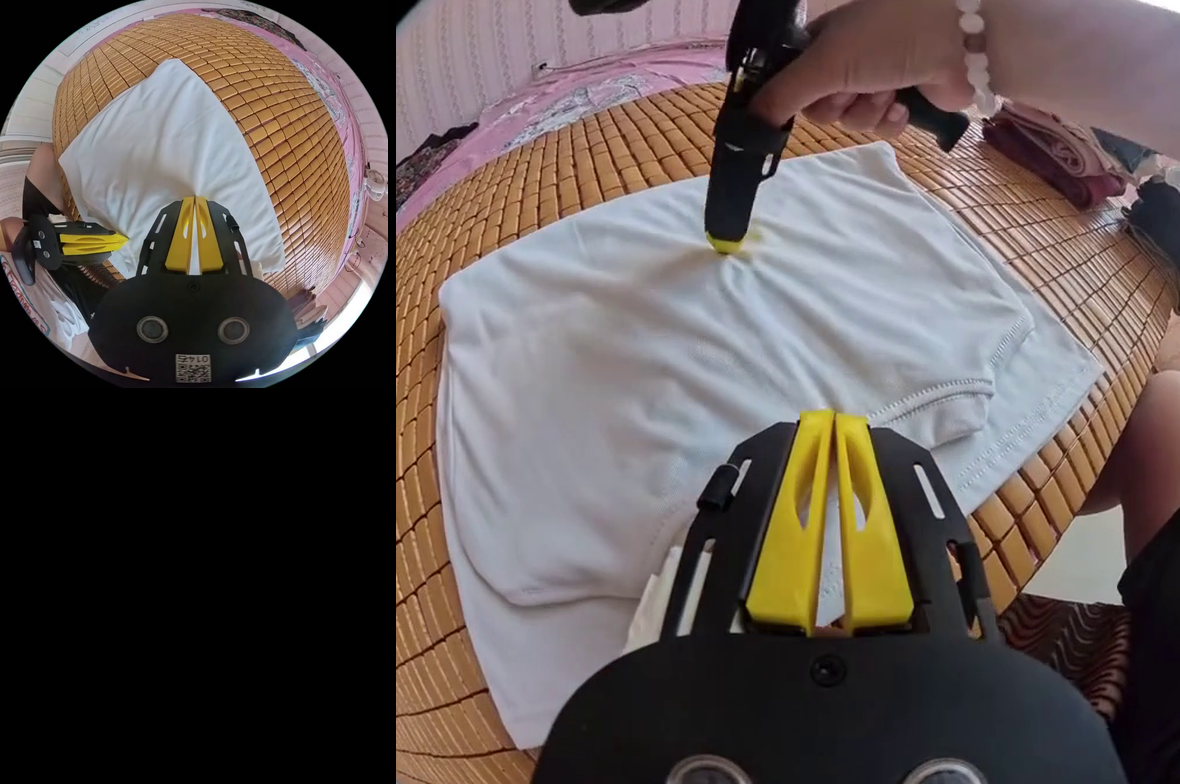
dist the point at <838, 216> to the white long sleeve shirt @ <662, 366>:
9.6 inches
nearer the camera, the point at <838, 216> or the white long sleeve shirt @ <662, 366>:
The white long sleeve shirt @ <662, 366>
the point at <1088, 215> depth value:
18.6 inches
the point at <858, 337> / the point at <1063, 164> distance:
27.4 inches
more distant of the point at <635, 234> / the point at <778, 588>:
The point at <635, 234>
